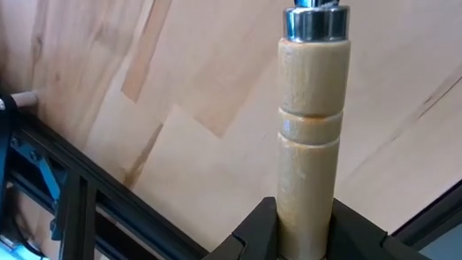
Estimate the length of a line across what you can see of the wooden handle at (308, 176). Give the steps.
Actual size ≈ 1.6 cm
Edges: (278, 175), (335, 177)
Size in the image = √((335 − 278)² + (177 − 175)²) = 57 px
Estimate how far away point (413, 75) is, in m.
0.161
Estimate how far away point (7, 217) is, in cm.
33.5
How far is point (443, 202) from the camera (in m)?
0.183
